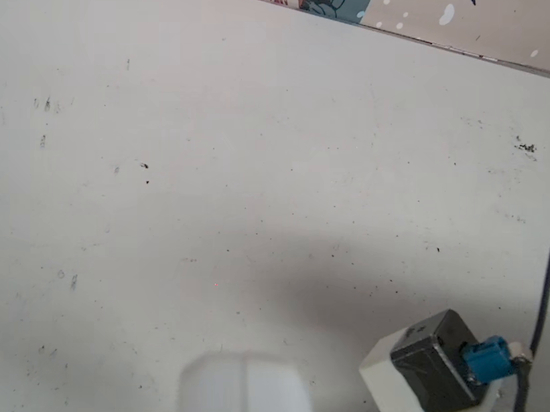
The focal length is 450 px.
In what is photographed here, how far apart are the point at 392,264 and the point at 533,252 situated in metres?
0.171

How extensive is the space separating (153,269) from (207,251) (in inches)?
1.80

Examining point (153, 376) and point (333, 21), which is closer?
point (153, 376)

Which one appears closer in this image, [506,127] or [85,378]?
[85,378]

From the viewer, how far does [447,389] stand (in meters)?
0.208

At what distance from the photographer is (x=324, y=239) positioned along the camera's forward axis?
0.405 metres

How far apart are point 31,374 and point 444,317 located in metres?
0.238

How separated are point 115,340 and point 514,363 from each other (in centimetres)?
22.7

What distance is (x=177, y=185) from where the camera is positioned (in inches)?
14.74

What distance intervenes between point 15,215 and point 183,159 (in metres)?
0.141

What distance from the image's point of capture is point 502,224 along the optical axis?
499 mm

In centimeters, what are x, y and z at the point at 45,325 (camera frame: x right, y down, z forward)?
(-15.2, 7.3, 28.6)

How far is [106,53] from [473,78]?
1.539 feet

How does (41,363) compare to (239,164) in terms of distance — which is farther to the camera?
(239,164)

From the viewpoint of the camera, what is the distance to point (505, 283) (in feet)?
1.505

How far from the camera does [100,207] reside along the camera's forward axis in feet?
1.111

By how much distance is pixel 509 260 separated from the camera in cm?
47.6

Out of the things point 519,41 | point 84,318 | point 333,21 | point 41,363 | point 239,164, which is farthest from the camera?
point 519,41

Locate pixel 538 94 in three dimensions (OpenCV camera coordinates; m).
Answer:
(0.352, -0.145, 0.658)

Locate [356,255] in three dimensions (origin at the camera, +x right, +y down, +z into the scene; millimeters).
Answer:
(68, 39, 409)

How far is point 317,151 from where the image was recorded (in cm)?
45.3

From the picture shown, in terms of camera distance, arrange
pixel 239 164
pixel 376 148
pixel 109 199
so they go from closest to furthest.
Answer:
pixel 109 199, pixel 239 164, pixel 376 148

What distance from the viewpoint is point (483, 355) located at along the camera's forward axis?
0.206 metres
